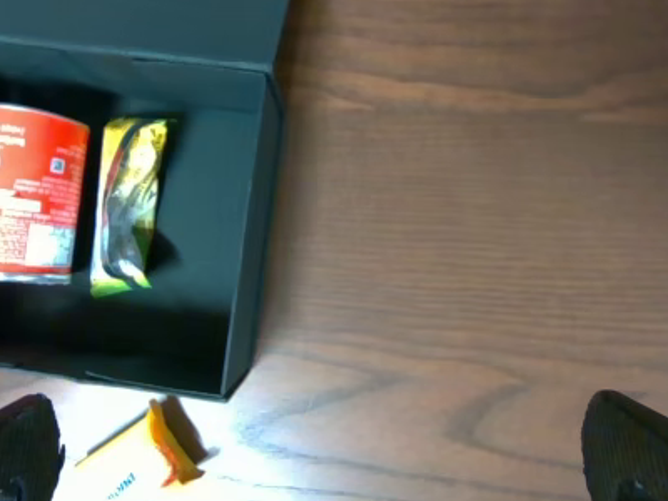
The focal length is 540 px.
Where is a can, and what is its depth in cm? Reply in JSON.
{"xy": [25, 149], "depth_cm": 31.1}
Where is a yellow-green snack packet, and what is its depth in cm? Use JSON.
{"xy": [134, 136], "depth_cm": 33.7}
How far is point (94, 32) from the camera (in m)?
0.299
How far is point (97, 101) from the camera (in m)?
0.373
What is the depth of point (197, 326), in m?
0.366
